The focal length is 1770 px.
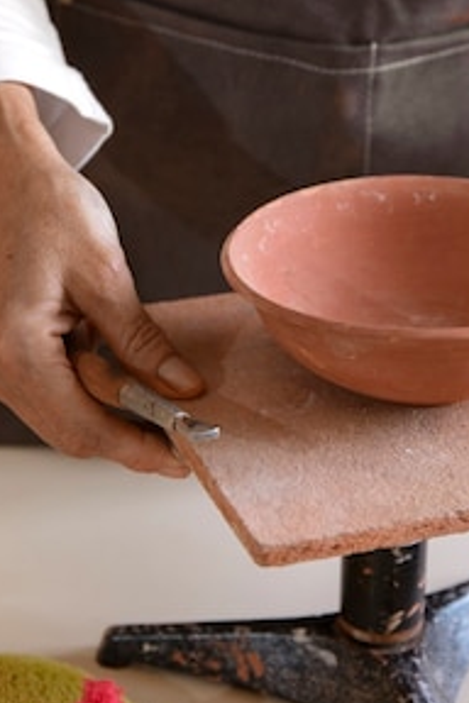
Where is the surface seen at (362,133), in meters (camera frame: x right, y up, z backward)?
(0.09, 0.15, -1.21)

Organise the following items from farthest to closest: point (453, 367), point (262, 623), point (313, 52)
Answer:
point (313, 52) > point (262, 623) > point (453, 367)

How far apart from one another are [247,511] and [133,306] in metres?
0.17

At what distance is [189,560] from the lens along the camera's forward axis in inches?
42.2

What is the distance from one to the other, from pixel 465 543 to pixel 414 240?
232mm

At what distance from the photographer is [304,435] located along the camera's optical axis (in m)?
0.84

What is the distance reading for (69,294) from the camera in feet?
3.01

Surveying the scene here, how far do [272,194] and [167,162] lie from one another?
8 cm

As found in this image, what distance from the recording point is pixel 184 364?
88 centimetres

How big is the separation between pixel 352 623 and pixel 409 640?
31 millimetres

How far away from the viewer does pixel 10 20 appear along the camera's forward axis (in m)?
1.04

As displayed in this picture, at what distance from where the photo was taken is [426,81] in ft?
4.00

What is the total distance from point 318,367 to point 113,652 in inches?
8.6

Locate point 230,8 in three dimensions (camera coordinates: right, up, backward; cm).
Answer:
(0, 23, -120)

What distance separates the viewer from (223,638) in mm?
947

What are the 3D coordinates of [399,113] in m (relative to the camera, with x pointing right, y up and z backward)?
(0.11, 0.17, -1.22)

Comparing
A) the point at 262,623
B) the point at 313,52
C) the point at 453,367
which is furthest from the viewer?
the point at 313,52

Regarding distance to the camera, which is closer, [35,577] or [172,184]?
[35,577]

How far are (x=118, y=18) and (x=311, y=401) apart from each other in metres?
0.46

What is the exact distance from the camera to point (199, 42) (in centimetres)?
121

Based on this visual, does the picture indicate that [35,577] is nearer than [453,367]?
No

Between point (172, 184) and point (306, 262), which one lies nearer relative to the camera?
point (306, 262)

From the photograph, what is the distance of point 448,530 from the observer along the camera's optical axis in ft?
2.55
